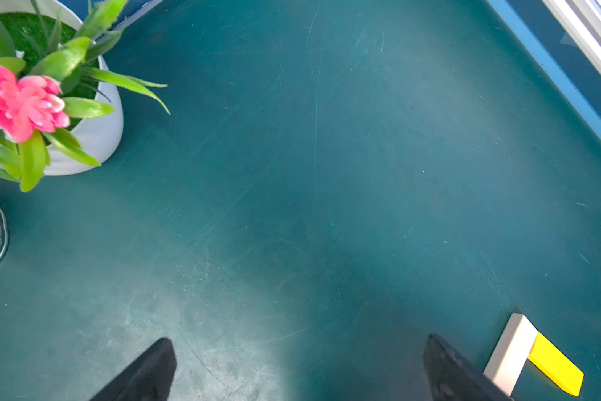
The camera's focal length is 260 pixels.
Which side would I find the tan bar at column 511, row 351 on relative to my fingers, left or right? Right, no doubt.
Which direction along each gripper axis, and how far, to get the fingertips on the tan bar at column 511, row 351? It's 23.5 centimeters to the right, 19.5 centimeters down and 11.2 centimeters forward in the gripper's frame.
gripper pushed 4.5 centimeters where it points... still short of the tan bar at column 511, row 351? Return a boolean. True
